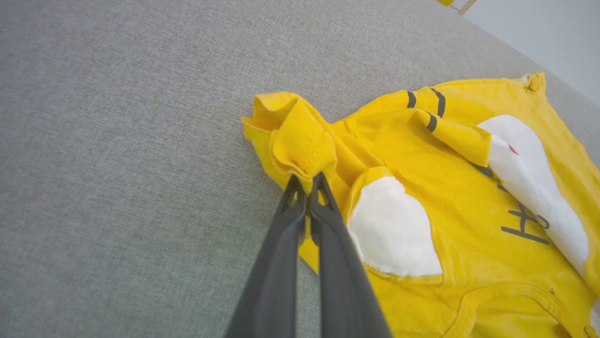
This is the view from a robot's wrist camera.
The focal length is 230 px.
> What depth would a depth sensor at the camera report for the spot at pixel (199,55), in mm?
About 161 millimeters from the camera.
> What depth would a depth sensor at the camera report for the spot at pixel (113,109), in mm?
About 136 millimeters from the camera.
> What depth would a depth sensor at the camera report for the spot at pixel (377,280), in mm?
About 135 millimeters from the camera.
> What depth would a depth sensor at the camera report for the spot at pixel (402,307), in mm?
About 130 millimeters from the camera.
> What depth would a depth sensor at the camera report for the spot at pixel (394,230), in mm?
About 129 millimeters from the camera.
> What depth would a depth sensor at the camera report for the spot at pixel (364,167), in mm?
About 148 millimeters from the camera.
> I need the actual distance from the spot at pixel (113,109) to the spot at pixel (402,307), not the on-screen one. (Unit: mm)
Approximately 210 millimeters.
